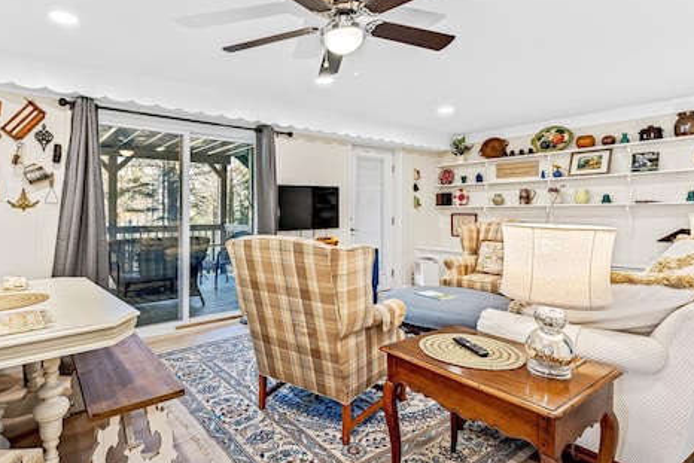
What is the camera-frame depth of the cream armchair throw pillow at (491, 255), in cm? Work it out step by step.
Edge pixels: (489, 240), (489, 274)
True span across the line of sight ≈ 37.2 cm
Span in pixels = 274 - 240 = 34 px
Focal length ≈ 400 px
Distance from the camera = focal length · true span / span in pixels = 400 · 37.2 / 34 = 437.6 cm
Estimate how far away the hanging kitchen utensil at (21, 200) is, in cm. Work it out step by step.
Edge pixels: (9, 205), (26, 190)
True span across the line of sight ≈ 18.9 cm
Span in pixels = √((26 - 9)² + (205 - 190)²) = 23 px
Distance from the camera = focal length · true span / span in pixels = 400 · 18.9 / 23 = 328.7 cm
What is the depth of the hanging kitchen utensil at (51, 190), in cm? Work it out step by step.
Edge pixels: (52, 172), (52, 204)
True span across the line of sight ≈ 27.3 cm
Span in pixels = 204 - 172 = 32 px
Distance from the camera = focal length · true span / span in pixels = 400 · 27.3 / 32 = 341.2 cm
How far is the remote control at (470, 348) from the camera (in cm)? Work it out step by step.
Edge pixels: (453, 337), (488, 356)
True span across the line of sight ≈ 15.7 cm
Span in pixels = √((488 - 453)² + (356 - 337)²) = 40 px
Distance from the camera = focal length · true span / span in pixels = 400 · 15.7 / 40 = 157.0 cm
